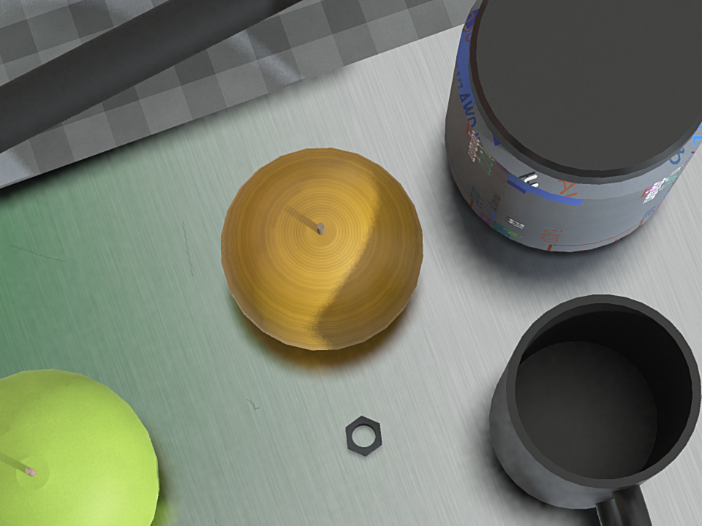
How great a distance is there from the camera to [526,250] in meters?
0.909

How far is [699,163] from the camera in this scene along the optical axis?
0.915 m

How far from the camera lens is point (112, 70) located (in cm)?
86.1

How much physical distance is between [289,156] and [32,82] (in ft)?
0.315

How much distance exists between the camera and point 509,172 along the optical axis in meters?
0.806

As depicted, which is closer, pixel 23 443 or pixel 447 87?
pixel 23 443

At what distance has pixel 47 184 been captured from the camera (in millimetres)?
913

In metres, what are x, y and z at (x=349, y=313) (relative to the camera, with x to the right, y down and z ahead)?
(0.000, 0.018, 0.848)

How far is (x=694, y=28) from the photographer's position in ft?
2.605

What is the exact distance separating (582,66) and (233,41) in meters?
0.180

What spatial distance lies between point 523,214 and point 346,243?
6.5cm

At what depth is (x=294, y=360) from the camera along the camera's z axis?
2.958 ft

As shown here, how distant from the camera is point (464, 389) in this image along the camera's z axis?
900 millimetres

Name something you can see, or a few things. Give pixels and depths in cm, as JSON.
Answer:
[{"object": "nut", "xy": [369, 424], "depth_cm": 89.1}]

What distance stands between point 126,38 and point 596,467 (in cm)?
23.3

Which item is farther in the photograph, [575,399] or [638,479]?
[575,399]

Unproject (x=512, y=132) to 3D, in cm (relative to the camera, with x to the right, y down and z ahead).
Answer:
(5.3, -4.3, 78.8)

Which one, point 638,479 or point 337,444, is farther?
point 337,444
